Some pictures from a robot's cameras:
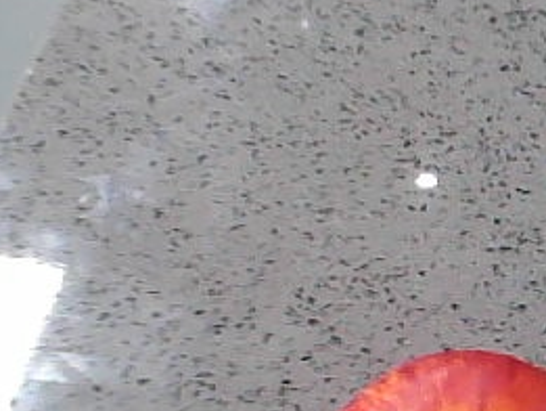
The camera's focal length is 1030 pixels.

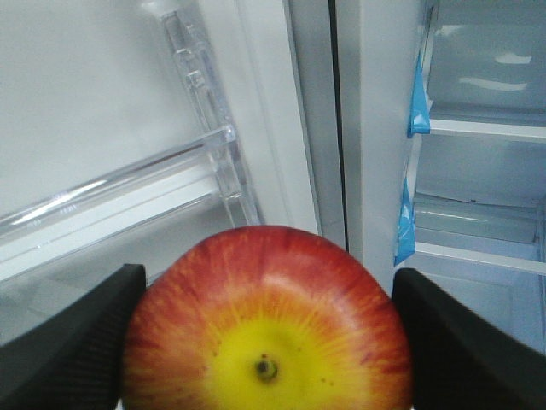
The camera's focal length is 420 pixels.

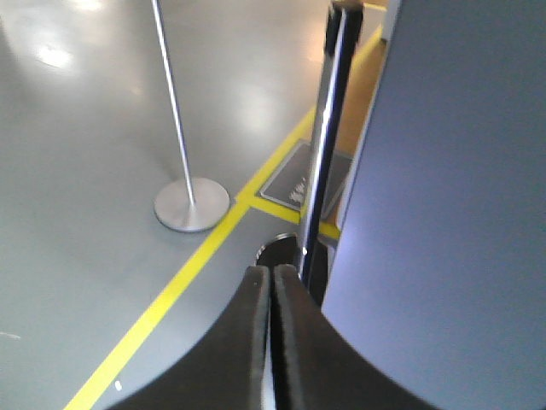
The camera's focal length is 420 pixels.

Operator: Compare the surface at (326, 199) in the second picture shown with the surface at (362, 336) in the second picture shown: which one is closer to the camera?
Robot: the surface at (362, 336) in the second picture shown
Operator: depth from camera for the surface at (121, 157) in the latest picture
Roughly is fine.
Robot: 71 inches
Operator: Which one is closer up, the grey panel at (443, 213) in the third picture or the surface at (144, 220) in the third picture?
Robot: the grey panel at (443, 213) in the third picture
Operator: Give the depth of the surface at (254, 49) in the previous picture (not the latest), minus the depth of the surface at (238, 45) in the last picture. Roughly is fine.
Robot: -101 inches
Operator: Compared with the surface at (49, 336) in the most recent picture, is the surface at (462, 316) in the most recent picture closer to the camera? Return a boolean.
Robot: true
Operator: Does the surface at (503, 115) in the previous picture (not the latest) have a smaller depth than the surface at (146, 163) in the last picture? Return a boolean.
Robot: true
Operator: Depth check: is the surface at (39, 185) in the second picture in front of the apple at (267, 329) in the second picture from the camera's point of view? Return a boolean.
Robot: false
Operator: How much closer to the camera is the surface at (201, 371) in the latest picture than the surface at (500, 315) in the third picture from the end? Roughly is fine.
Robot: 8 inches
